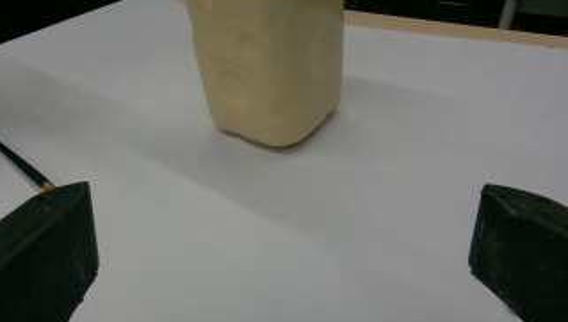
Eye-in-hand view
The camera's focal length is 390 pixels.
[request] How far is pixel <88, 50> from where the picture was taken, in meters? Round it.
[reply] Roughly 0.47 meters.
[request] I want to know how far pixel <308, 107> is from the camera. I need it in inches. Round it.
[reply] It's roughly 10 inches from the lens.
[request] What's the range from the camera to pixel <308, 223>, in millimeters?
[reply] Maybe 222 millimeters.
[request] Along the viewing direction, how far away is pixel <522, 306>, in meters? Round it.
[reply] Roughly 0.08 meters from the viewpoint.
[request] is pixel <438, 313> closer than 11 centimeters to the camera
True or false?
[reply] False.
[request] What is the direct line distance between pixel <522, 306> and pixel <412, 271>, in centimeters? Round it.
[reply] 12 centimeters or so.
